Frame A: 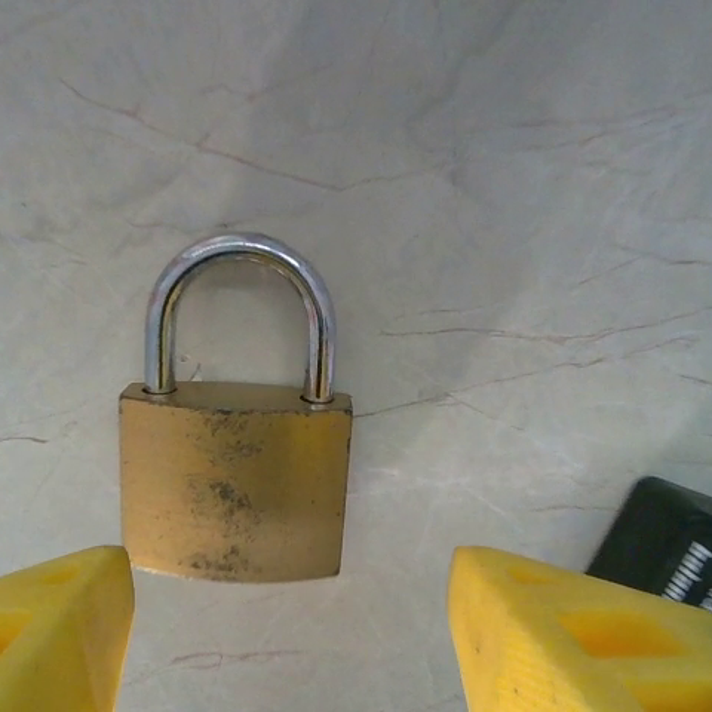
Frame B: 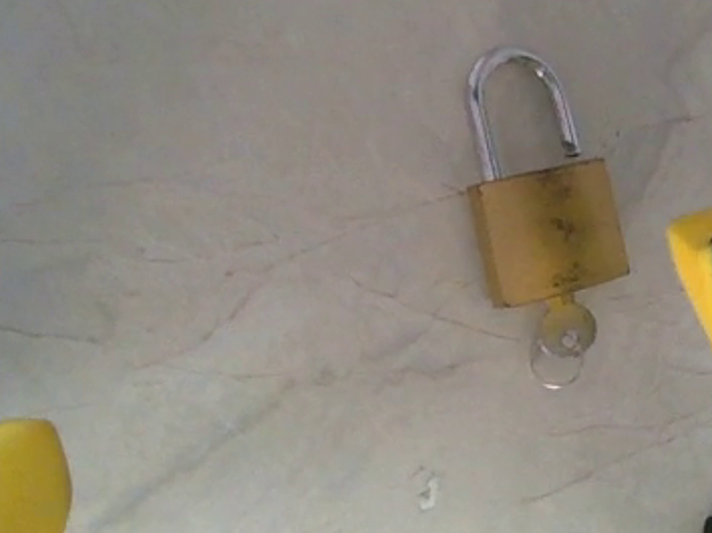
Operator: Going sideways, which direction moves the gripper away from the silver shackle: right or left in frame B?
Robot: left
